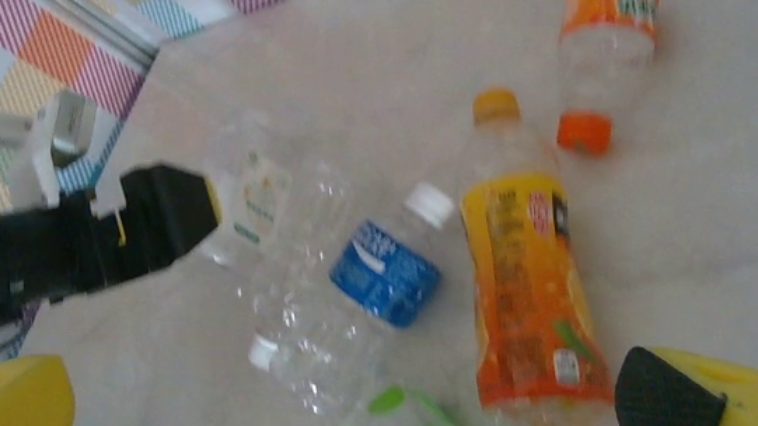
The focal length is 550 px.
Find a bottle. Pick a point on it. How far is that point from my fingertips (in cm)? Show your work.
Where the fingertips would meet: at (344, 380), depth ≈ 9.3 cm
Bottle: at (542, 373), depth ≈ 25.3 cm
Forward = object depth - fingertip depth = 25.3 - 9.3 = 16.0 cm
Right of the fingertips ≈ 9.5 cm
Down from the fingertips ≈ 5.8 cm
Straight-line distance = √(forward² + right² + down²) = √(16.0² + 9.5² + 5.8²) = 19.5 cm
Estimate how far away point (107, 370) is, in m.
0.57
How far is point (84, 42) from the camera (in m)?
0.87
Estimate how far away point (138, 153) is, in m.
0.76
